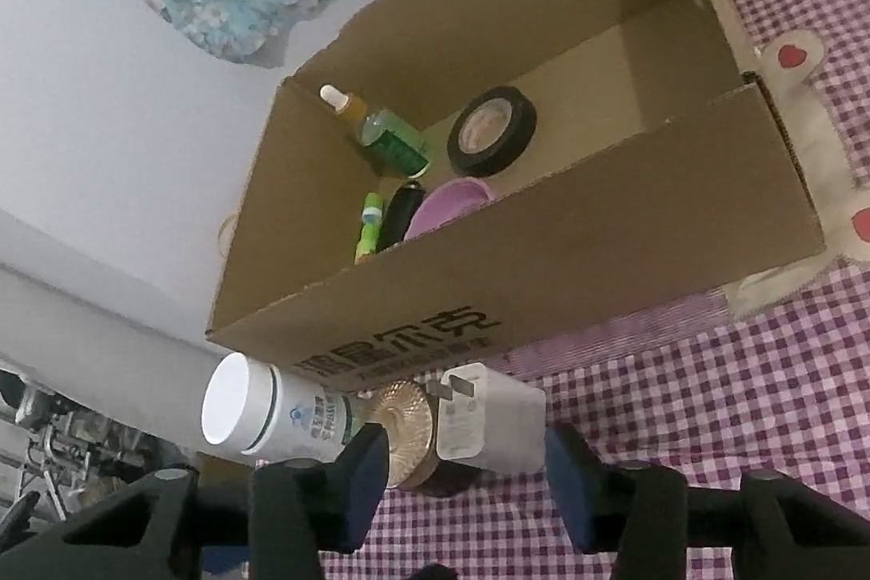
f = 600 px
Q1. Which one would be too big for the other's tight-fitting case, the black tape roll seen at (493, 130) or the cardboard box seen at (657, 184)?
Options: the cardboard box | the black tape roll
A1. the cardboard box

Q2. If the camera may only move in a straight line, which of the black tape roll or the white charger plug is the longer trip to bump?
Options: the black tape roll | the white charger plug
A2. the black tape roll

Q3. To keep the part of the cardboard box seen at (657, 184) in the shot while discarding one half, left or right, which half goes?
Options: right | left
A3. left

Q4. Is the claim 'the black tape roll is nearer the camera than the white charger plug' false?
Options: no | yes
A4. yes

Q5. To fill a windowsill from end to end, which would you need a greater number of, the white charger plug or the cardboard box seen at (657, 184)?
Options: the cardboard box | the white charger plug
A5. the white charger plug

